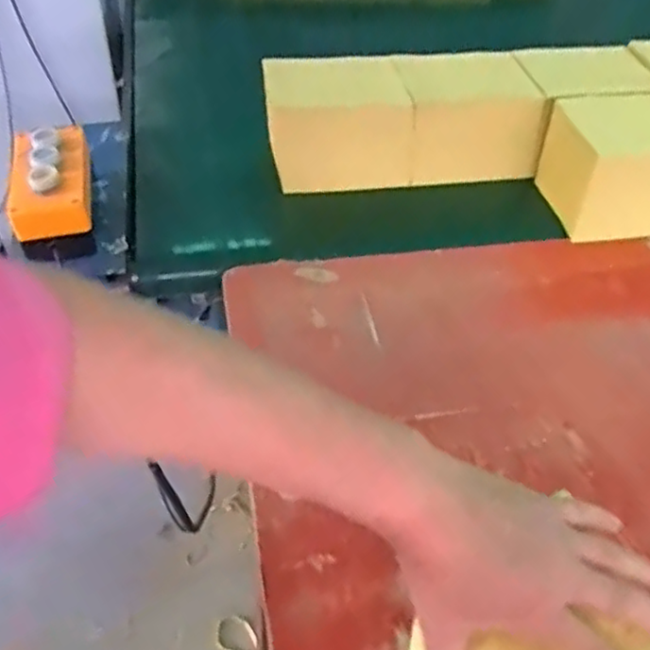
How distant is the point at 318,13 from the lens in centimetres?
162.3

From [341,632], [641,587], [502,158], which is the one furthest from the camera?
[502,158]

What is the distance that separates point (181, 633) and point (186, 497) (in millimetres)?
339

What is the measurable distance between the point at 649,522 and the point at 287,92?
0.614 metres

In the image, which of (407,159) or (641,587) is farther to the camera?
(407,159)

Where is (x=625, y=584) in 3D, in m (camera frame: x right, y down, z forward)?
(0.169, 0.146, 0.384)

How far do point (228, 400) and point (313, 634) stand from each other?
0.236 m

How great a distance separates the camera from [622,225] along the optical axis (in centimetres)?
79.7

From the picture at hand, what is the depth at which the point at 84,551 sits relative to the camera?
1.197 meters

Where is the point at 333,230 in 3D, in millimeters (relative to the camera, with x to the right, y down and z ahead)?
(11, -128, 928)

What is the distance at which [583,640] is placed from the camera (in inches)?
13.95

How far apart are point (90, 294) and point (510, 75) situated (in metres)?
0.712

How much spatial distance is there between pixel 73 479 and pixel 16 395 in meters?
0.961

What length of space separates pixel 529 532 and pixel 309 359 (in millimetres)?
300

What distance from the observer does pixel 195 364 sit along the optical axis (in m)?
0.311

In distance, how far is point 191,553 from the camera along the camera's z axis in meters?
1.375

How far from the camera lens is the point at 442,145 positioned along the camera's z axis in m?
0.832

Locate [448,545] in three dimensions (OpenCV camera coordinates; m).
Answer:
(0.064, 0.114, 0.354)

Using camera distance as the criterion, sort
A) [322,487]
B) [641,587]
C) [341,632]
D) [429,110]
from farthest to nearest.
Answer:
[429,110]
[341,632]
[641,587]
[322,487]

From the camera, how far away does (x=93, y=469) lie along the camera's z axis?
117.1 centimetres

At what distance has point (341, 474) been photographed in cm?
34.7

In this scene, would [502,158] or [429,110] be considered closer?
[429,110]

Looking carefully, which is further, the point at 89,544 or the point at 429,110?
the point at 89,544
